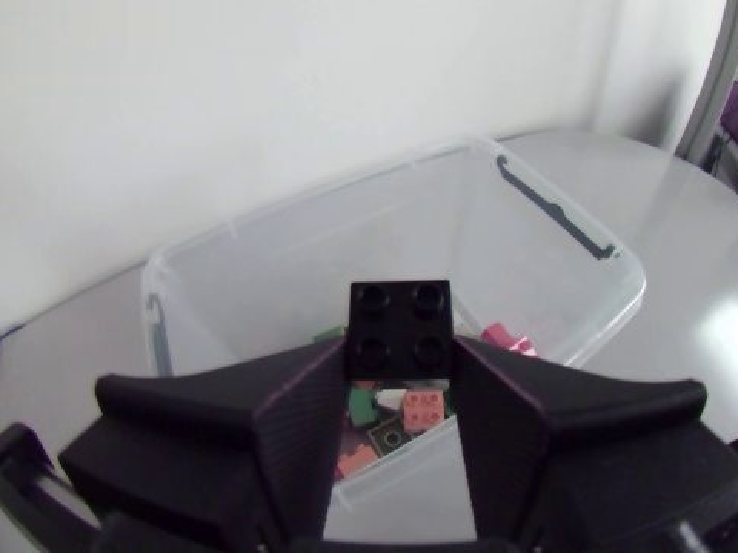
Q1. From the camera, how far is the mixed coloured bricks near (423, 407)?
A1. I'd estimate 26.0 cm.

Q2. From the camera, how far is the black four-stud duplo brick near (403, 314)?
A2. 10.4 cm from the camera.

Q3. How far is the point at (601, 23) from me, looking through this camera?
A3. Approximately 44.7 cm.

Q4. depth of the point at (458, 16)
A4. I'd say 37.7 cm.

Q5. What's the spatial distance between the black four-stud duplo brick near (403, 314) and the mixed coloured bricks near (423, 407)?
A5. Somewhere around 18.5 cm.

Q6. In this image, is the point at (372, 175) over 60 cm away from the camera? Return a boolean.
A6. False

